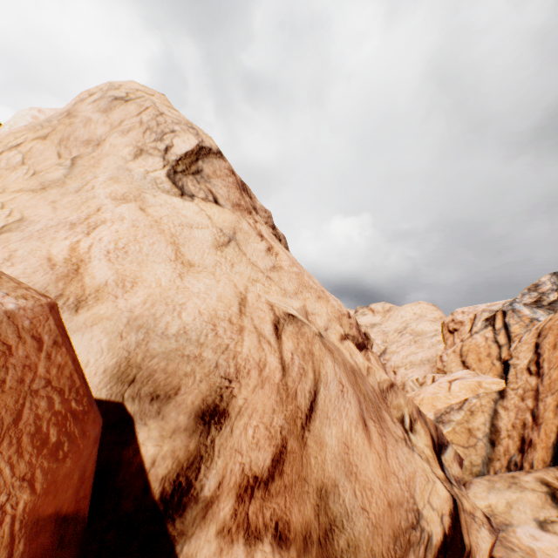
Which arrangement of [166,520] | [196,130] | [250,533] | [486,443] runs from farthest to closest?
1. [486,443]
2. [196,130]
3. [250,533]
4. [166,520]

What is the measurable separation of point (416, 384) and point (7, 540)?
110ft

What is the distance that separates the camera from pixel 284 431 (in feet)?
12.7

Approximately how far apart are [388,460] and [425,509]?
1.12 meters

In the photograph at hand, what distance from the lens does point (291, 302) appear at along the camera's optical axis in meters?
6.47

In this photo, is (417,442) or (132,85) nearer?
(417,442)

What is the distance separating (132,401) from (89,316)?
1.35 meters

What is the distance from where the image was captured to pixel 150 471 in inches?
111

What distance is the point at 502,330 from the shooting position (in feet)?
77.4

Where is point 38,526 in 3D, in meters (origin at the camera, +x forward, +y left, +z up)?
(1.75, 1.51, -1.55)

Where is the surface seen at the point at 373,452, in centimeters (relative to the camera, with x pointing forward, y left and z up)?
(467, -158, -290)

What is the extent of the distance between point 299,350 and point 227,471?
2.19 metres

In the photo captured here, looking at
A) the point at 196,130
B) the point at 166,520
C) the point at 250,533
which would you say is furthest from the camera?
the point at 196,130

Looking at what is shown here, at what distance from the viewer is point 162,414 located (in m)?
3.17

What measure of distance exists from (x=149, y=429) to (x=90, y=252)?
2.93 meters

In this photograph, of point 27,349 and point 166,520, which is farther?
point 166,520

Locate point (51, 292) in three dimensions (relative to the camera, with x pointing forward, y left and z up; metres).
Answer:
(3.78, 3.07, -0.18)

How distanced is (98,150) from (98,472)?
7.90m

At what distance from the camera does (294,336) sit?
16.4 feet

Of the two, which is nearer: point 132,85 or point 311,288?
point 311,288

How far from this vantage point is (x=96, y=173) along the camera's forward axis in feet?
21.0

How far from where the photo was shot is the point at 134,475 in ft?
8.96

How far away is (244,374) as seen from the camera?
400 centimetres
